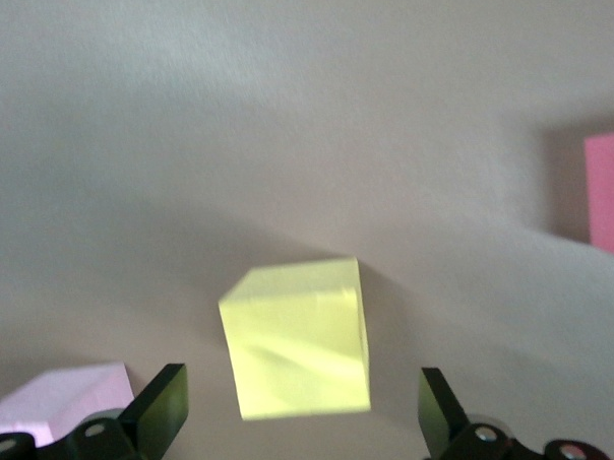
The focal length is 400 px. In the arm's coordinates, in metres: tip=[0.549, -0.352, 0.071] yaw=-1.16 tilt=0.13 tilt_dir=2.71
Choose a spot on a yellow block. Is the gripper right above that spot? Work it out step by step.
Yellow block: pixel (297, 342)
Spot straight below the gripper: (309, 366)
Error right in the image: about -0.006 m
Error up in the image: about 0.012 m
Image right, in the arm's axes = (cos(yaw), sin(yaw)) = (cos(-1.16), sin(-1.16)) = (0.399, -0.917)
Image up, in the arm's axes = (-sin(yaw), cos(yaw)) = (0.917, 0.399)
Move = error right * image right + error up * image up = -0.006 * (0.399, -0.917) + 0.012 * (0.917, 0.399) = (0.009, 0.010) m
Goal = tip + move = (0.549, -0.352) + (0.009, 0.010) = (0.558, -0.342) m
Length of the move = sqrt(0.009^2 + 0.010^2) = 0.013 m
Lined up (within 0.02 m)? 0.013 < 0.02, so yes
